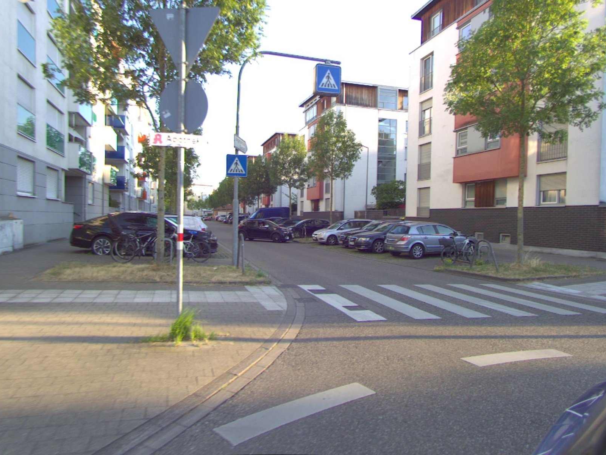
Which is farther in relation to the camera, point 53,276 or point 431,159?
point 431,159

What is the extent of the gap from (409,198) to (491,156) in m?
7.65

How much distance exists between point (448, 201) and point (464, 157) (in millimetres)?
4547

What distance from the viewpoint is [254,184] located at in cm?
4864

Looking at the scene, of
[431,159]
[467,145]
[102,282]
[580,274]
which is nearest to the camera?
[102,282]

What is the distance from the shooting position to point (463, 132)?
21398 mm

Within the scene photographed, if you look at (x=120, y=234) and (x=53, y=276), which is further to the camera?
(x=120, y=234)

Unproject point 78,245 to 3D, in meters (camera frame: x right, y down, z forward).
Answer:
(-7.20, 0.56, 11.59)

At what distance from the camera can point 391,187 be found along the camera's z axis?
102ft

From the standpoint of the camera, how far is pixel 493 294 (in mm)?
8425

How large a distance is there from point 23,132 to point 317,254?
1222cm

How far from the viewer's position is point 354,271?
1118 centimetres

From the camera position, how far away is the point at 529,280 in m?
10.5

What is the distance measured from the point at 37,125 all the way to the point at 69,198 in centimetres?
777

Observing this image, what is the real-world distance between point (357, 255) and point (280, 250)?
353cm

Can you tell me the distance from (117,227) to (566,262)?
14207 mm

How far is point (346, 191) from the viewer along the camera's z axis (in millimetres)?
39025

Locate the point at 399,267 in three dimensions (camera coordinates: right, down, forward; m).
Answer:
(3.18, 1.27, 12.71)

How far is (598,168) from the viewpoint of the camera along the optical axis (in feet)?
49.8

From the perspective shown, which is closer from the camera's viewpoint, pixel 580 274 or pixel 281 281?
pixel 281 281

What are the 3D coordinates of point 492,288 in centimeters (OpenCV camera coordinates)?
(452, 140, 935)

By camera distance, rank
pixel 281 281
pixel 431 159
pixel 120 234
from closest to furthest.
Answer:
pixel 281 281, pixel 120 234, pixel 431 159

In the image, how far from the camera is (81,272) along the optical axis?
7969 millimetres
